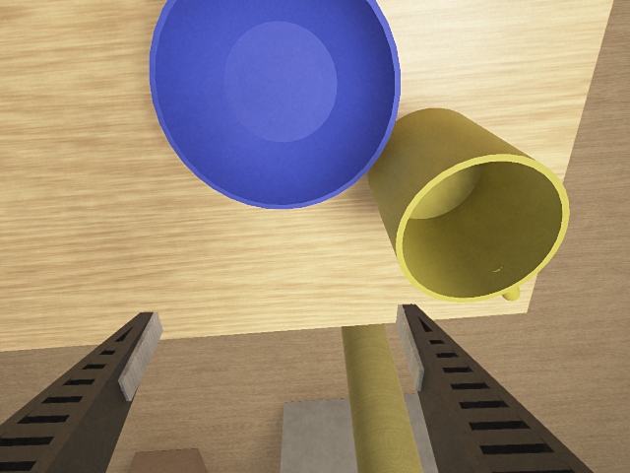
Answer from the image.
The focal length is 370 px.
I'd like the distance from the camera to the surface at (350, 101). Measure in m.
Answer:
roughly 0.221 metres
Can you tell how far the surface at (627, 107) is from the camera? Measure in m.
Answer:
roughly 1.042 metres
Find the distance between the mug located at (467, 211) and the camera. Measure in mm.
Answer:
roughly 254 millimetres
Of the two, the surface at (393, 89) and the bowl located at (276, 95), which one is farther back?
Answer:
the bowl located at (276, 95)
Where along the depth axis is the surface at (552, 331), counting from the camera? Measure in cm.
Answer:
roughly 147.5 centimetres
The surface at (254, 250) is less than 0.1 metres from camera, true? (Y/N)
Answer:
N
